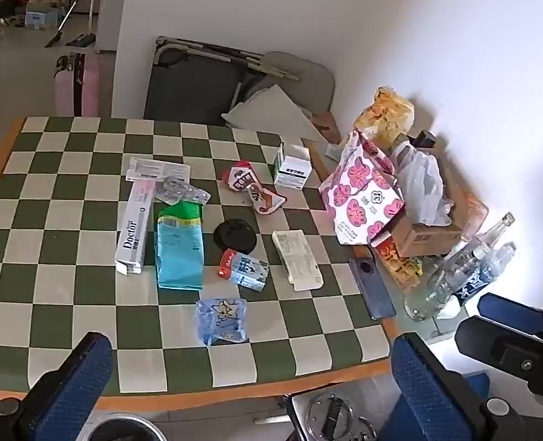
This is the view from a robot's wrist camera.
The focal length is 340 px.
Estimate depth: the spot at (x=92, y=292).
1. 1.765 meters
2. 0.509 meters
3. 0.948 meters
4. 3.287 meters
2
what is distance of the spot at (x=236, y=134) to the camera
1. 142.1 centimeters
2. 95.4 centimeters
2
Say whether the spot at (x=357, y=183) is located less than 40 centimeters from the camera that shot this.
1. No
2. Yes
1
